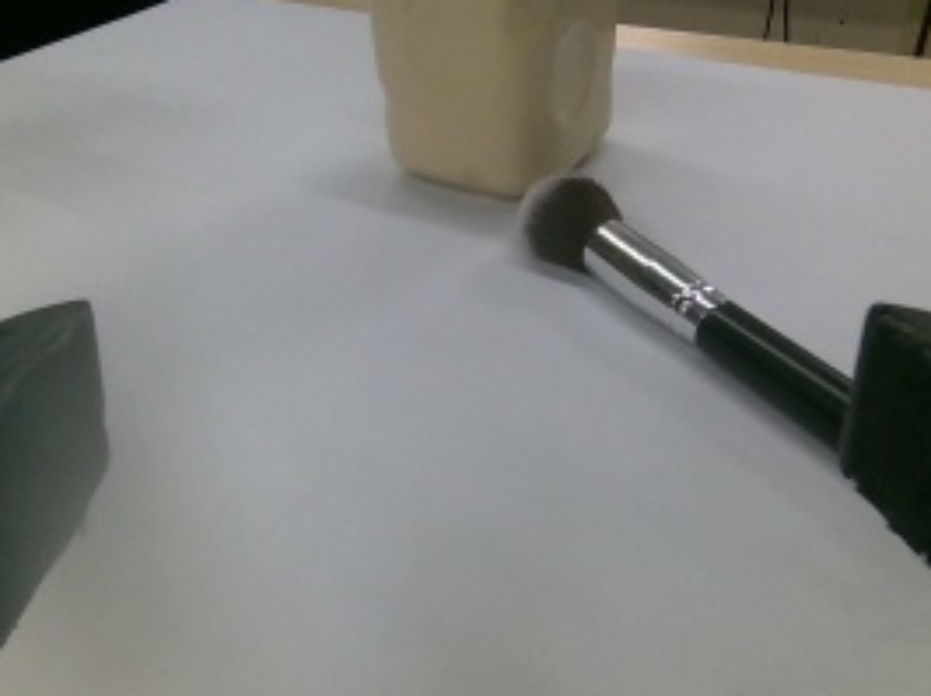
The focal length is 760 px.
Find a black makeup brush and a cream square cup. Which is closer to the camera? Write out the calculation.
Black makeup brush: pixel (680, 292), depth ≈ 22.9 cm
Cream square cup: pixel (495, 26), depth ≈ 26.8 cm
Compare the depths: 22.9 < 26.8
Closer to the camera: black makeup brush
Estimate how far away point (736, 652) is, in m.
0.15
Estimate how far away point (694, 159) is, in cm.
32.7
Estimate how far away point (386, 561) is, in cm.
18.2
